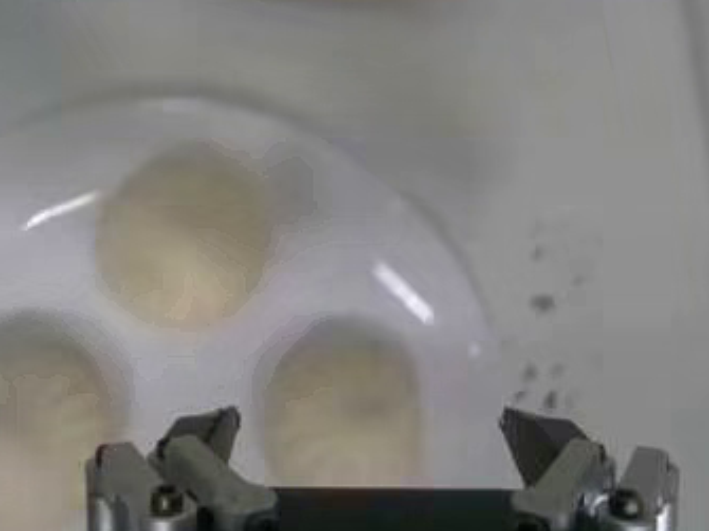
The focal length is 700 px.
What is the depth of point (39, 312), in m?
0.311
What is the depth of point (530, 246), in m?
0.407
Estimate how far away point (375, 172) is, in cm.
38.7
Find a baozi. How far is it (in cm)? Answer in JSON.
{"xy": [185, 235], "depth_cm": 33.8}
